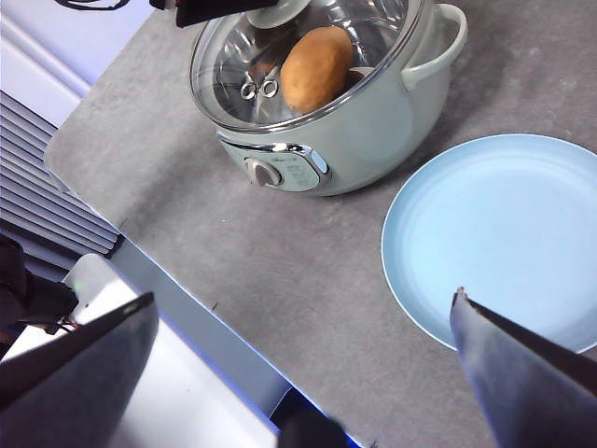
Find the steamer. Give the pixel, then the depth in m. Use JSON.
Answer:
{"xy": [354, 131], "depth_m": 0.356}

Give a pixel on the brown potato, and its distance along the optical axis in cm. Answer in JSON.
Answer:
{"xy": [317, 68], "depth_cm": 41.3}

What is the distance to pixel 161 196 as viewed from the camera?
58.5 centimetres

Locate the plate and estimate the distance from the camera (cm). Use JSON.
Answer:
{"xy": [504, 234], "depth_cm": 36.6}

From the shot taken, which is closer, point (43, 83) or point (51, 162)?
point (51, 162)

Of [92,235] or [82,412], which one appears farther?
[92,235]

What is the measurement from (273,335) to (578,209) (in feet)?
0.97

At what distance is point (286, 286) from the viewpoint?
1.455ft

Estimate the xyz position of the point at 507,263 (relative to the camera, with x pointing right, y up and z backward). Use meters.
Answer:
(0.170, -0.035, -0.355)

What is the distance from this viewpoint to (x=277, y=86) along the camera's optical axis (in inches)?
18.15

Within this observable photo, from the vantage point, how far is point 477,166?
0.40 m

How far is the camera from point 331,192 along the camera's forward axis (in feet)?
1.40

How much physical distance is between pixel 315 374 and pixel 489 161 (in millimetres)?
255

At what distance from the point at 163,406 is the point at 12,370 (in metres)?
0.44

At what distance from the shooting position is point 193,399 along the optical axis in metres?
0.46

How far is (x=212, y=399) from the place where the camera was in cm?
45.4

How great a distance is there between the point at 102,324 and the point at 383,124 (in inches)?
12.02

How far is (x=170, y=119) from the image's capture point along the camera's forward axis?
651 millimetres

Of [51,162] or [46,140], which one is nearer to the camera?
[51,162]

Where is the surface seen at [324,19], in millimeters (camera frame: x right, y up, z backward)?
(20, 223, -462)
